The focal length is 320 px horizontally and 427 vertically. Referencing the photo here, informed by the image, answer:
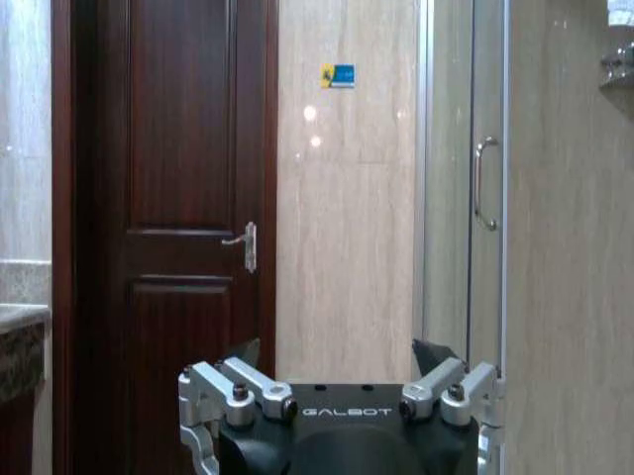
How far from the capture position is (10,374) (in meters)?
1.048

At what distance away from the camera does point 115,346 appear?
1.284m

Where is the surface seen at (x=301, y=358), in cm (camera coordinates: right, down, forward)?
(-7.7, 32.9, 119.7)

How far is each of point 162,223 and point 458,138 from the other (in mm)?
1155

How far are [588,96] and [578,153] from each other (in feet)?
0.540

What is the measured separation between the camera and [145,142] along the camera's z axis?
4.209 feet

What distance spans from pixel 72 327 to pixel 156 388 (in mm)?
345

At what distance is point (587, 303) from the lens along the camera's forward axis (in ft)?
4.027

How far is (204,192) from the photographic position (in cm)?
128.9

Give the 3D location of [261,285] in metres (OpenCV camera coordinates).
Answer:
(-0.224, 0.123, 1.178)

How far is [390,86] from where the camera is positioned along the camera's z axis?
1.203 m

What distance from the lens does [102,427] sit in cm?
128.6

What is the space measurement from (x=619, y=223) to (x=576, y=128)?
31.8cm

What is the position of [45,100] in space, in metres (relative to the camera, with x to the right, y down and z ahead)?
(-1.035, -0.390, 1.192)

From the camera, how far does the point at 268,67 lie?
117.9 centimetres

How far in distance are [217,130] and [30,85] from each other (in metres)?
0.682

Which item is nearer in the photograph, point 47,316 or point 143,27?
point 47,316

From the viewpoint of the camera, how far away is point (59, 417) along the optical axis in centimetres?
116.6

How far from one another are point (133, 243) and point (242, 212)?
0.450 metres
